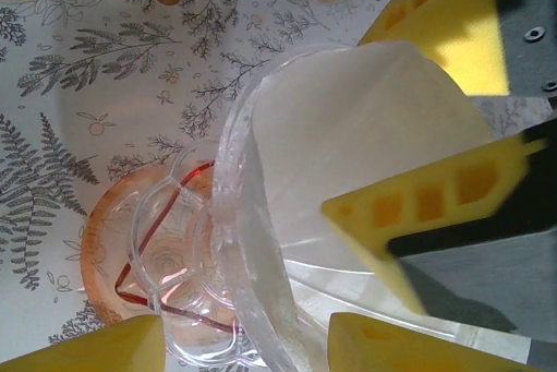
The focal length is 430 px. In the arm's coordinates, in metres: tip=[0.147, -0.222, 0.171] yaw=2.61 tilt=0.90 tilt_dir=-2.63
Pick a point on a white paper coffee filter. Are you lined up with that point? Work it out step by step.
White paper coffee filter: at (355, 133)
Going straight down, the gripper lands at: (247, 332)
Offset right in the picture ≈ 0.048 m
Offset up in the picture ≈ 0.060 m
Picture right, in the arm's axes = (cos(yaw), sin(yaw)) = (cos(2.61), sin(2.61)) = (-0.862, 0.507)
Picture up, in the arm's axes = (-sin(yaw), cos(yaw)) = (-0.507, -0.862)
Move = offset right × picture right + offset up × picture up = 0.048 × (-0.862, 0.507) + 0.060 × (-0.507, -0.862) = (-0.072, -0.027) m
Goal = tip + move = (0.147, -0.222) + (-0.072, -0.027) = (0.075, -0.249) m
Distance to move = √((-0.072)² + (-0.027)²) = 0.077 m
Lined up (within 0.02 m)? 0.077 ≥ 0.02, so no
